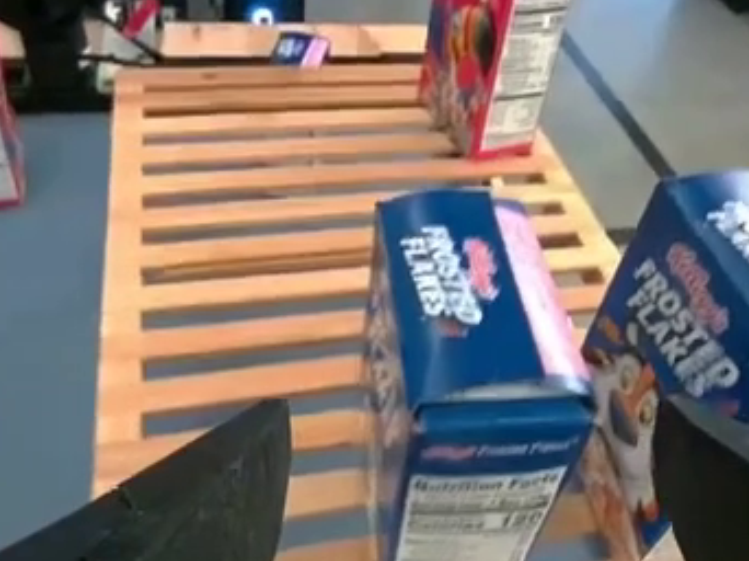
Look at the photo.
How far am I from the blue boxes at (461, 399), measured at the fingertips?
Something like 3.6 cm.
